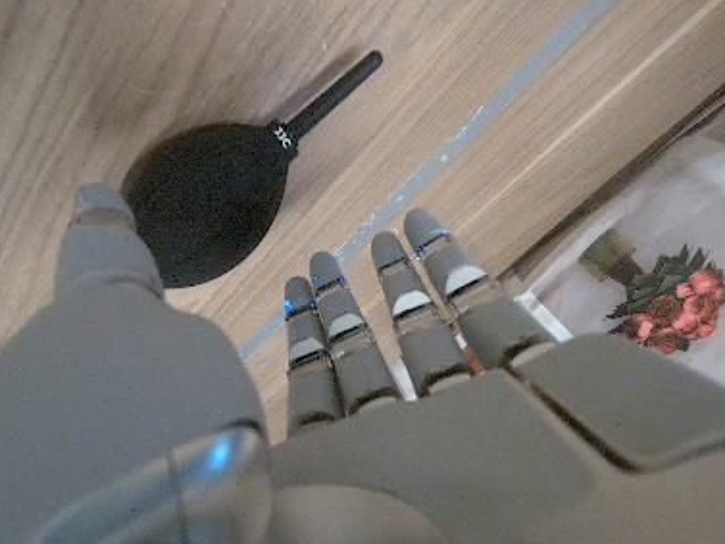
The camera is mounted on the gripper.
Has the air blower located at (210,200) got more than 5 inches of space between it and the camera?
Yes
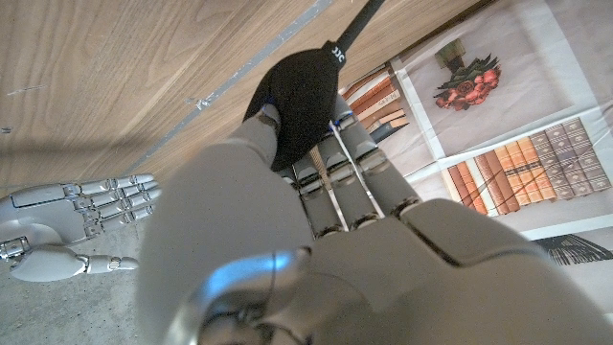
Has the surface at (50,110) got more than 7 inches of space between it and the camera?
Yes
